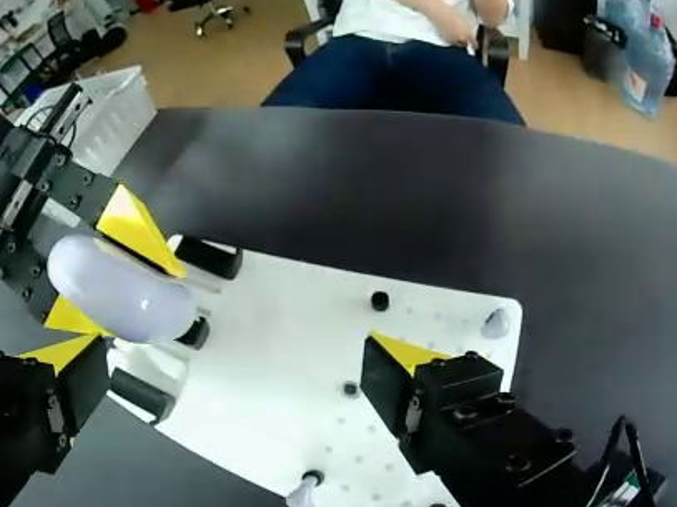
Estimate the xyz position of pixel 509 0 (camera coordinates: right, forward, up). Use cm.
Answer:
(53.1, 70.3, 64.7)

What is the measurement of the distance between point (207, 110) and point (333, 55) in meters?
0.498

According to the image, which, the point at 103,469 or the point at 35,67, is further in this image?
the point at 35,67

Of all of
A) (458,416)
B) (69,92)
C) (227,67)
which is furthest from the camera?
(227,67)

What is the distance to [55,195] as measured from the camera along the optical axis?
0.116 metres

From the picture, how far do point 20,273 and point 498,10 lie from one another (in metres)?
1.052

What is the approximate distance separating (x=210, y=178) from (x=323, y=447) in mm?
276

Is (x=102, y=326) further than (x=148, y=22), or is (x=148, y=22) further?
(x=148, y=22)

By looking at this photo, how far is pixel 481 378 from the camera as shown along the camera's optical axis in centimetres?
7.9

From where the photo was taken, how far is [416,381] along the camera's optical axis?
8.5 centimetres

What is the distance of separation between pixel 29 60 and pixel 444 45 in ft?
13.779

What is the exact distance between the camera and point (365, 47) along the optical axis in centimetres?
77.2

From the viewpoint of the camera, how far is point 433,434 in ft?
0.247

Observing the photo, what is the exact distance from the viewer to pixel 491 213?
0.261m

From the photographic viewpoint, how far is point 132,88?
1.227ft

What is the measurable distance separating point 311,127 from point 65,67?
3.400 metres

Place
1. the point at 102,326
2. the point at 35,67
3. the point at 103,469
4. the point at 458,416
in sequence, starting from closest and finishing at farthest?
the point at 458,416 < the point at 102,326 < the point at 103,469 < the point at 35,67

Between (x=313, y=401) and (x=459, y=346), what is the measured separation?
0.099m

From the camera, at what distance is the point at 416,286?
24.0 cm

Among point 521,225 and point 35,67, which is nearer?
point 521,225

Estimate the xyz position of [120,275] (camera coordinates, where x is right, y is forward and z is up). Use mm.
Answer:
(-69, 98, -8)

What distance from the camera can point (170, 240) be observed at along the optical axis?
29.9cm

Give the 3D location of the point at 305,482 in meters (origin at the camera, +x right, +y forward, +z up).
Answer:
(-0.010, 0.170, -0.131)
